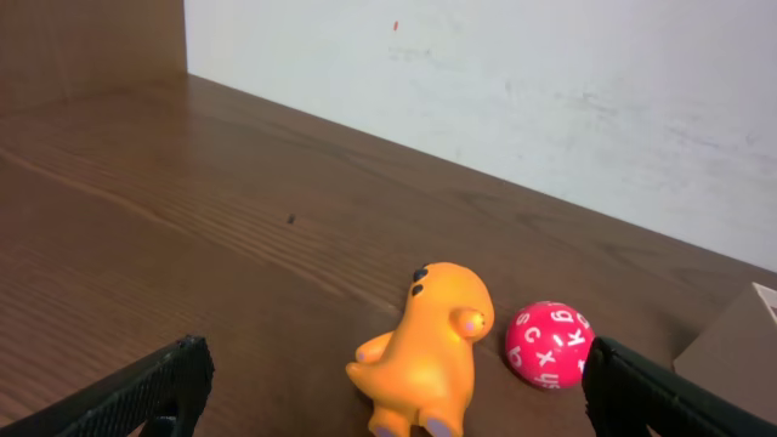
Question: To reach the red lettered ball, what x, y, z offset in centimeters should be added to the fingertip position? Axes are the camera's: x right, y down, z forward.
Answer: (11.5, 5.0, 18.7)

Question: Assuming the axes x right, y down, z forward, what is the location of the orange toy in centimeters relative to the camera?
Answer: (1.0, 8.5, 22.1)

